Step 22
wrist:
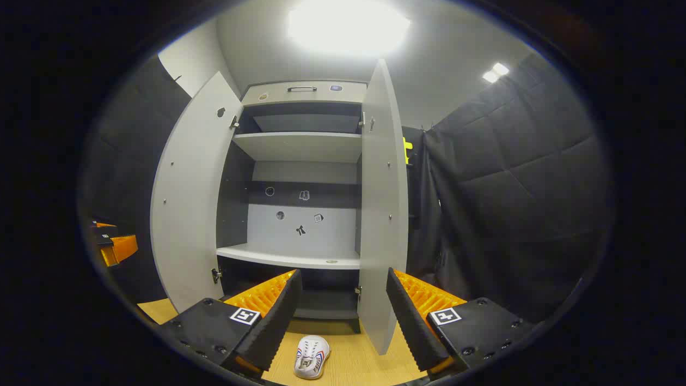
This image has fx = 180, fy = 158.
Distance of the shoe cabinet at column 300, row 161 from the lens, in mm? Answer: 764
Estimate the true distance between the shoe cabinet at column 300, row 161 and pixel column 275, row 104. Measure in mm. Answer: 317
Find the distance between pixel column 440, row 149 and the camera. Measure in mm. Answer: 1052
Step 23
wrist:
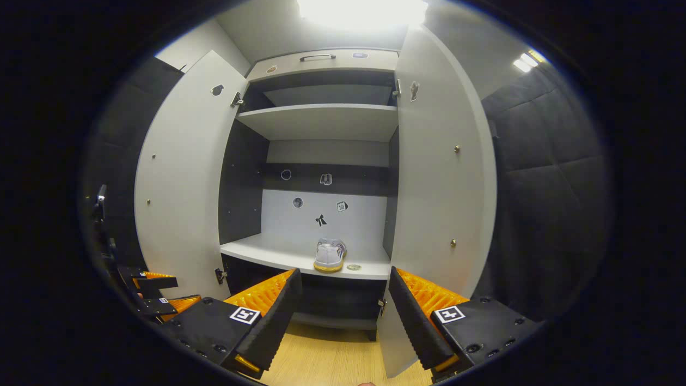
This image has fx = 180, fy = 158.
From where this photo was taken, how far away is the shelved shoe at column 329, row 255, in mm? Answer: 349
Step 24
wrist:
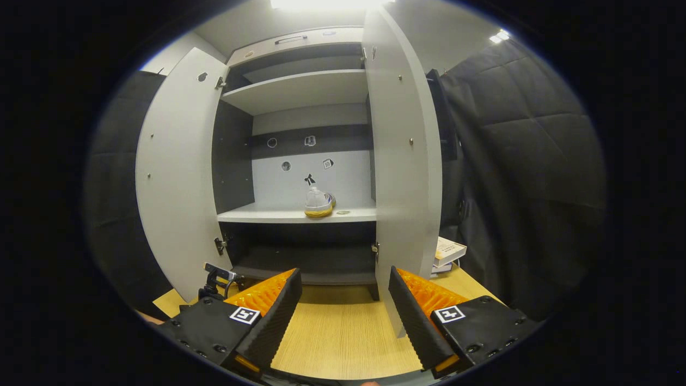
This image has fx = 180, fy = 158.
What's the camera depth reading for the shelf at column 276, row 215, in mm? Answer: 439
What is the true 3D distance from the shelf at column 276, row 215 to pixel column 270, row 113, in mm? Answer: 508
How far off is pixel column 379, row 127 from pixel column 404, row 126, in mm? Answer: 137
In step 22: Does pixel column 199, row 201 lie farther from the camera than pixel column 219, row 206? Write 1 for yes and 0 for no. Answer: 0
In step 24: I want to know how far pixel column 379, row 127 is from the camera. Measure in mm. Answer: 310
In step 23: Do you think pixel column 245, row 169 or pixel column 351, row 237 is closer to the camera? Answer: pixel column 245, row 169
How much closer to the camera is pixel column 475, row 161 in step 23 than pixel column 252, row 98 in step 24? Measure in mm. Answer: 346
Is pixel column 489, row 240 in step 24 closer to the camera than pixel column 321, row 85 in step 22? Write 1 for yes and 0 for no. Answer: 0
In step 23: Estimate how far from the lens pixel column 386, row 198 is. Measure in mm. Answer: 615
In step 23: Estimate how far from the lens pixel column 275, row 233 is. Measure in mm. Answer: 639
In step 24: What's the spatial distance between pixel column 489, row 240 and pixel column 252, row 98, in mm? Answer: 1294
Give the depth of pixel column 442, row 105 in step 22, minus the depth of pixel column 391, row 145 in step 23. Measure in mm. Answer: 591
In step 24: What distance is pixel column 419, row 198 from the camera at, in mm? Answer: 163
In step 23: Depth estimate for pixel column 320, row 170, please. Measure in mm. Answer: 638
